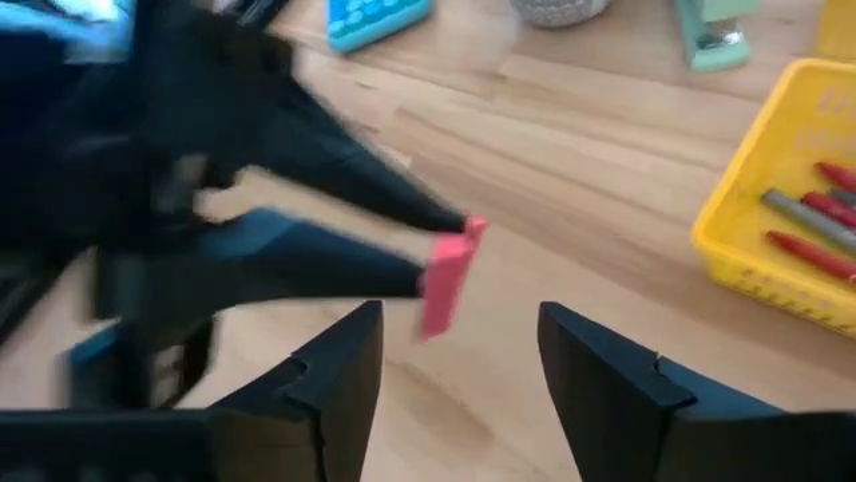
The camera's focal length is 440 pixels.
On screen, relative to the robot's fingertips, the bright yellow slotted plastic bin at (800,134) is higher.
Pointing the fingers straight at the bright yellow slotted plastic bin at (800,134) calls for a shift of 0.19 metres right and 0.03 metres up.
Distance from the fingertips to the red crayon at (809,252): 0.21 metres.
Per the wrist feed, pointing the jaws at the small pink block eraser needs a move up.
